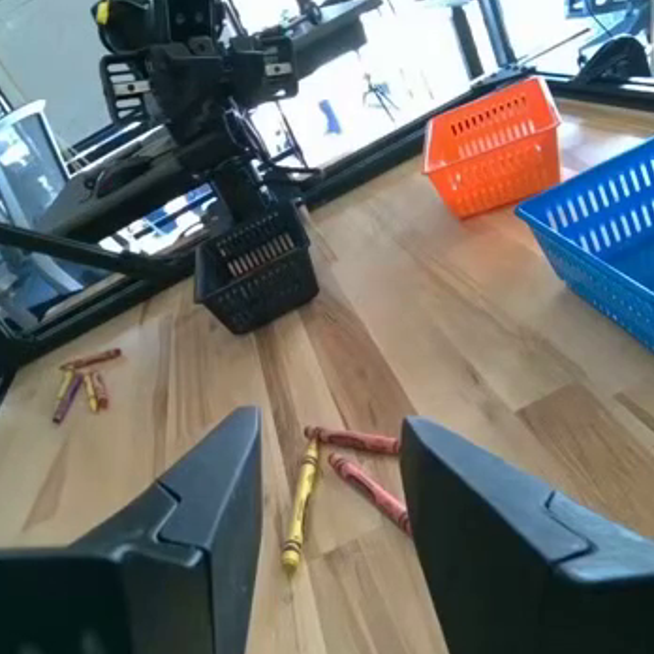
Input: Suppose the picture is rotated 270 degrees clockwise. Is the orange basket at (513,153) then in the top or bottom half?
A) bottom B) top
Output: B
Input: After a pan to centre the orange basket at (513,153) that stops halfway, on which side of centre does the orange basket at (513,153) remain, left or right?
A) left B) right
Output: B
